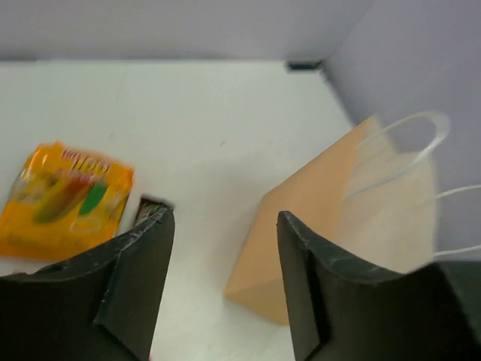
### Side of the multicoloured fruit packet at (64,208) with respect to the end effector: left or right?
To bring the tool in line with the multicoloured fruit packet at (64,208), nudge it left.

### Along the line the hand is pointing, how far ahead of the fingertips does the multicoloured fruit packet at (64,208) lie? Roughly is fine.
Along the gripper's pointing direction, the multicoloured fruit packet at (64,208) lies ahead of the fingertips by 0.14 metres.

